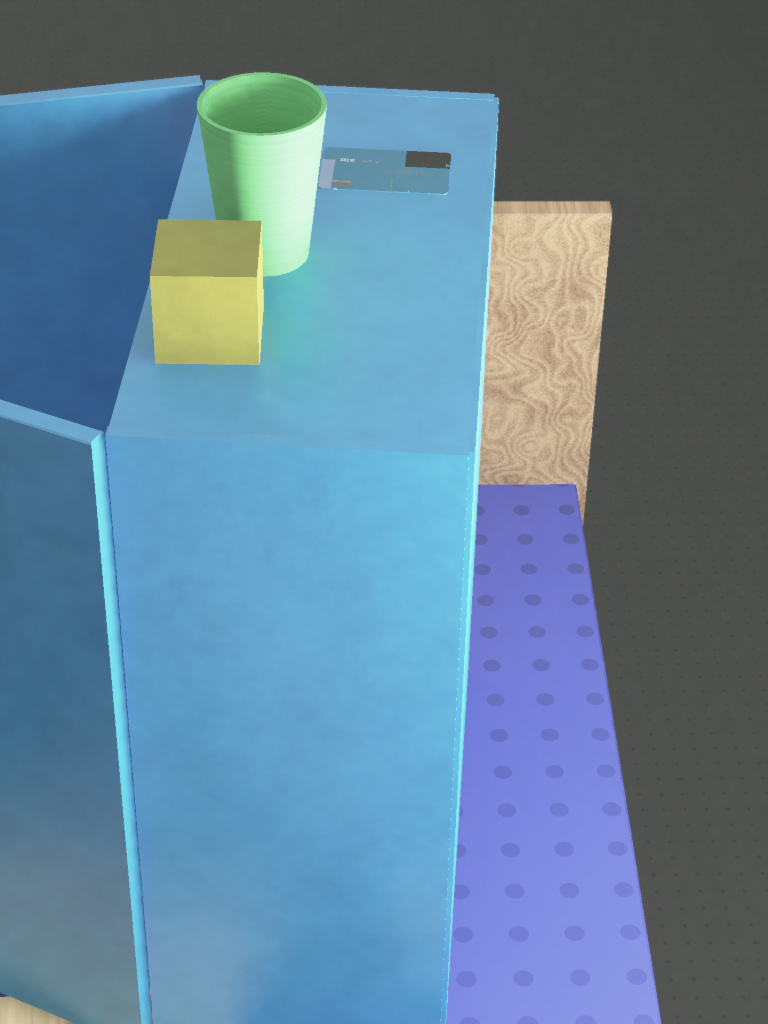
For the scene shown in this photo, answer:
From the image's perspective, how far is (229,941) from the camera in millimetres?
1511

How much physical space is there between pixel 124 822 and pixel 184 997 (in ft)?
0.618

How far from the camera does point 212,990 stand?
154.6 cm

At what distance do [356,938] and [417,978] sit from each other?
0.057 meters

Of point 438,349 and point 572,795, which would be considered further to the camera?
point 572,795

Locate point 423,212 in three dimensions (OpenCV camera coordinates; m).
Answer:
(0.026, -0.195, 1.432)

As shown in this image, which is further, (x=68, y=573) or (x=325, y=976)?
(x=325, y=976)

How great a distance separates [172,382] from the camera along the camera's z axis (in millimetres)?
1282

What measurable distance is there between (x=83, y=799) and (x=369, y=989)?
0.836 feet

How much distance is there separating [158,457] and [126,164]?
40.9 cm

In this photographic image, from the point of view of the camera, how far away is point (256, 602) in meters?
1.313

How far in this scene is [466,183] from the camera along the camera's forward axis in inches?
57.55

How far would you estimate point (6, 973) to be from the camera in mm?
1603

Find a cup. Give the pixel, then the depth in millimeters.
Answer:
(265, 161), 1309 millimeters

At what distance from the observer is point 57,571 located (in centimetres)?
131.3

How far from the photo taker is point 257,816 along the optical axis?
143.0cm

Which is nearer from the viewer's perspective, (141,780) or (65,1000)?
(141,780)

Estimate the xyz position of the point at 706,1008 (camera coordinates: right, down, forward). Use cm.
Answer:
(36.8, 56.7, 251.3)
